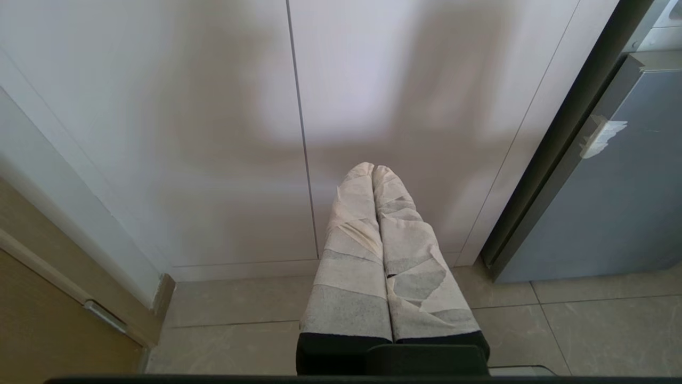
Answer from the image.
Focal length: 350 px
depth at pixel (88, 52): 55 cm
distance from camera to pixel (546, 42): 60 cm
measured depth of pixel (231, 253): 104 cm
straight-line distance pixel (257, 344) to pixel (83, 24): 88 cm
